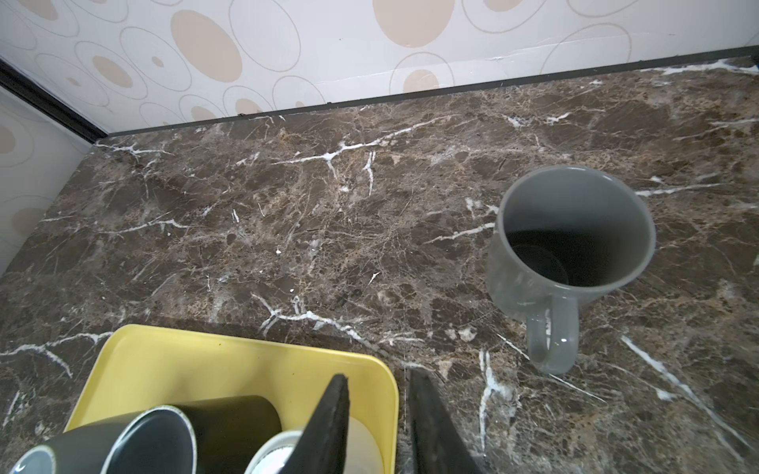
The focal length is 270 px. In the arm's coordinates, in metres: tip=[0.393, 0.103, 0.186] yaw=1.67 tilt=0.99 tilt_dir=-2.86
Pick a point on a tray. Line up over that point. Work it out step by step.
Tray: at (156, 366)
Spot straight below the gripper: (425, 386)
Gap right in the image ≈ -0.316 m
Gap up in the image ≈ 0.021 m
Image right, in the arm's axes = (cos(yaw), sin(yaw)) = (cos(1.67), sin(1.67)) = (-0.099, 0.995)
Image up, in the arm's axes = (-sin(yaw), cos(yaw)) = (-0.995, -0.099)
Move = gap right × image right + gap up × image up = -0.316 × (-0.099, 0.995) + 0.021 × (-0.995, -0.099) = (0.010, -0.316) m
Goal = tip + move = (0.393, 0.103) + (0.010, -0.316) = (0.403, -0.213) m
Length of the move = √(0.010² + (-0.316)²) = 0.316 m
Lined up already (within 0.02 m)? 0.316 ≥ 0.02, so no
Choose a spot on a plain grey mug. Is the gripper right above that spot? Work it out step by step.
Plain grey mug: at (573, 242)
Spot straight below the gripper: (425, 386)
Gap right in the image ≈ 0.136 m
Gap up in the image ≈ 0.098 m
Image right, in the arm's axes = (cos(yaw), sin(yaw)) = (cos(1.67), sin(1.67)) = (-0.099, 0.995)
Image up, in the arm's axes = (-sin(yaw), cos(yaw)) = (-0.995, -0.099)
Move = gap right × image right + gap up × image up = 0.136 × (-0.099, 0.995) + 0.098 × (-0.995, -0.099) = (-0.111, 0.126) m
Goal = tip + move = (0.393, 0.103) + (-0.111, 0.126) = (0.282, 0.229) m
Length of the move = √((-0.111)² + 0.126²) = 0.168 m
Lined up (within 0.02 m)? 0.168 ≥ 0.02, so no
